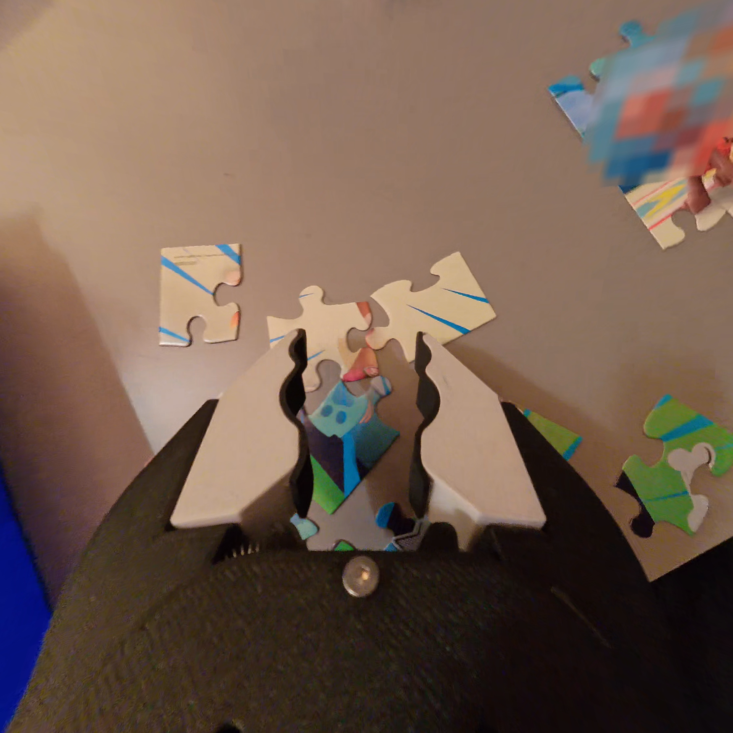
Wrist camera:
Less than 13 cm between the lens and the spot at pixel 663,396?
Nope

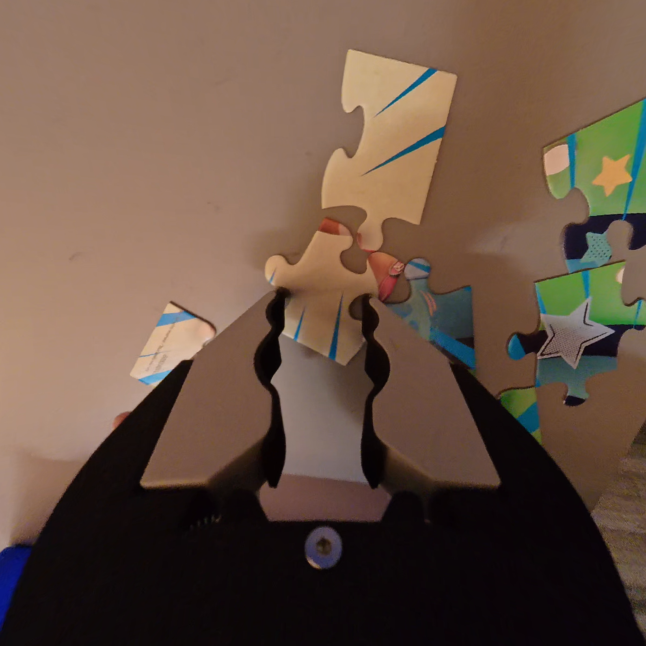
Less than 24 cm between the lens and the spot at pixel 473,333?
Yep

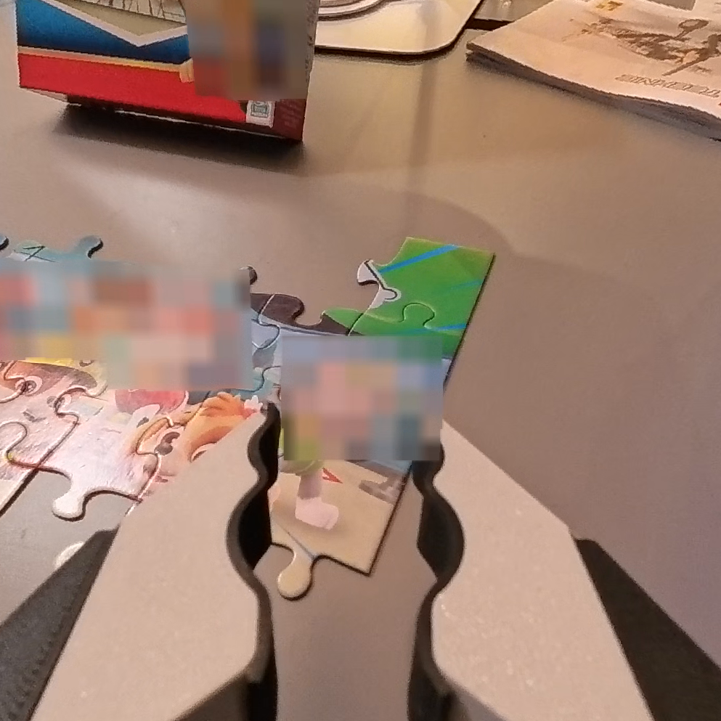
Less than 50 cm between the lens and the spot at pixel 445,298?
Yep

